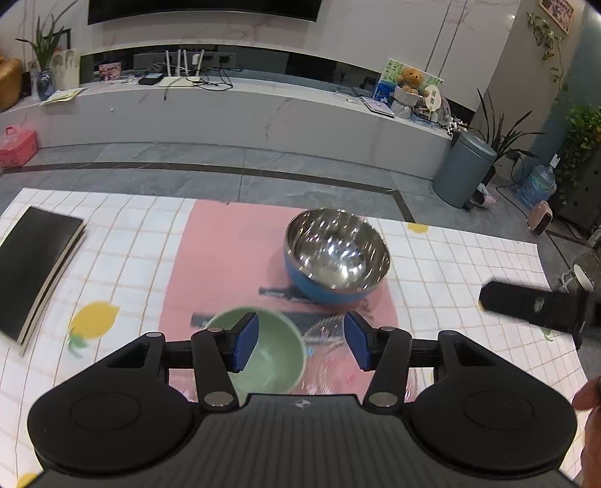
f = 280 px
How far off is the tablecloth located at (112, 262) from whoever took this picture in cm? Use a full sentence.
As far as I can tell, the tablecloth located at (112, 262) is 30.7 cm from the camera.
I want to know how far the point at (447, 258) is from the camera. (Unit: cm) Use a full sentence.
In this image, the depth of the point at (447, 258) is roughly 45.6 cm.
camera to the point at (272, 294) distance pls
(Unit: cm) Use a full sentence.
From where the picture was taken, the point at (272, 294) is about 33.5 cm away.
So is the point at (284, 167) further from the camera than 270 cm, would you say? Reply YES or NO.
NO
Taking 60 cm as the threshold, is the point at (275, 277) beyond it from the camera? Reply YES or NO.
NO
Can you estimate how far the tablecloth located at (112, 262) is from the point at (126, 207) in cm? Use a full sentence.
Measured point to point, the point at (126, 207) and the tablecloth located at (112, 262) are 11.4 cm apart.
